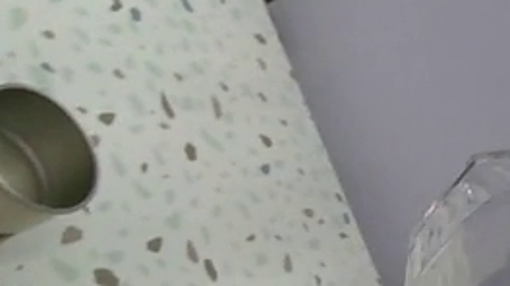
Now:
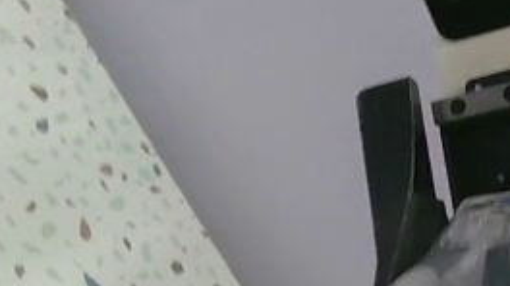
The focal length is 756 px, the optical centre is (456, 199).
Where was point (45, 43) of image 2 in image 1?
[273, 98]
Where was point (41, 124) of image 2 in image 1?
[264, 168]
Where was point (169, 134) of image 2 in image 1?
[358, 187]
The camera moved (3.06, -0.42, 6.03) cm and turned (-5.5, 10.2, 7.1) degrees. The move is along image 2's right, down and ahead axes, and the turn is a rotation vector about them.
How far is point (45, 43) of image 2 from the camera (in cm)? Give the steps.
Match in image 1: (273, 98)
Lens distortion: too large to triangulate
Depth ≈ 72.2 cm
